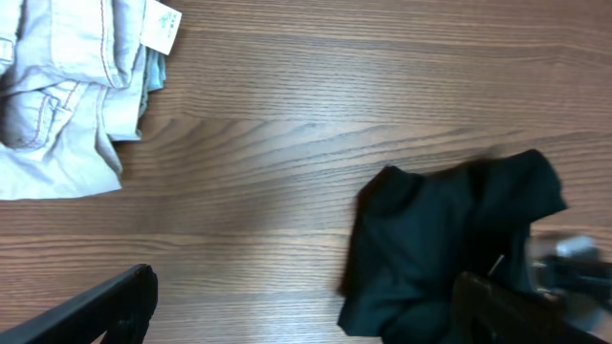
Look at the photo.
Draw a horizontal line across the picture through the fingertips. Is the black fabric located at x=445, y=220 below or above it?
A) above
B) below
A

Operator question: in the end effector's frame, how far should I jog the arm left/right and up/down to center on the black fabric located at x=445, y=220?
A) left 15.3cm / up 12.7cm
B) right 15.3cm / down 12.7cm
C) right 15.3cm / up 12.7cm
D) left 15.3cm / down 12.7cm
B

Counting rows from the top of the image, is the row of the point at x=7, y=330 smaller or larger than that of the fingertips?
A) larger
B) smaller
A

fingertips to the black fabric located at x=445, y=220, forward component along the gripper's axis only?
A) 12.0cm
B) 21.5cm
B

